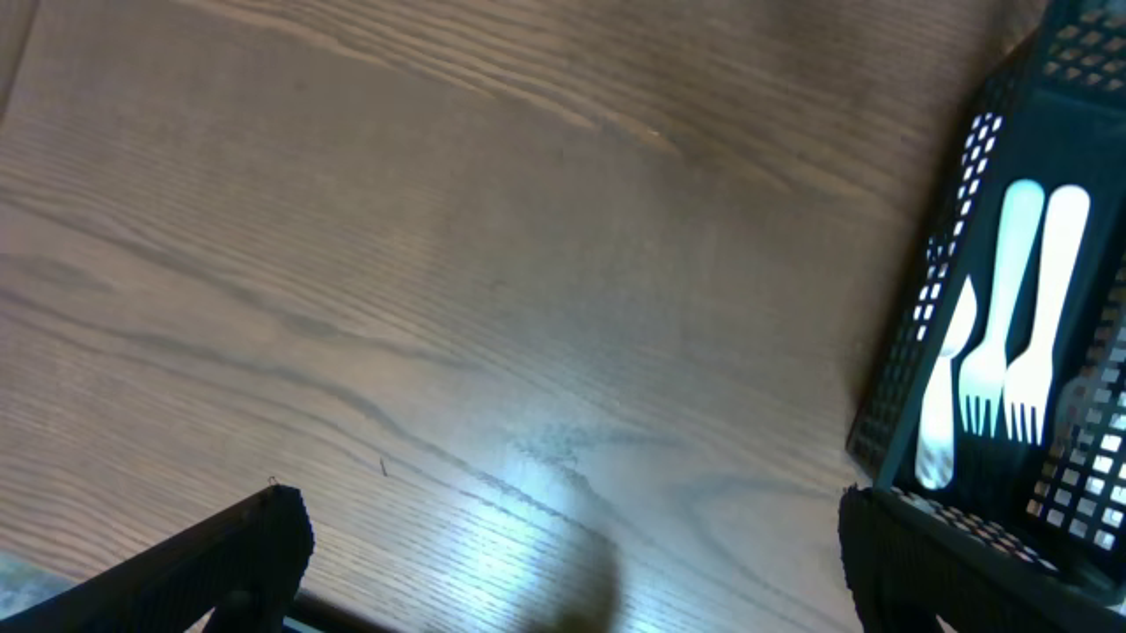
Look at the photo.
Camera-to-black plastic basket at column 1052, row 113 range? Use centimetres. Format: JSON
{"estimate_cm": 35.0}
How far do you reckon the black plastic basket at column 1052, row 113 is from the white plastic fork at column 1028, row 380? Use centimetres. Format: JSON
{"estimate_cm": 16.7}
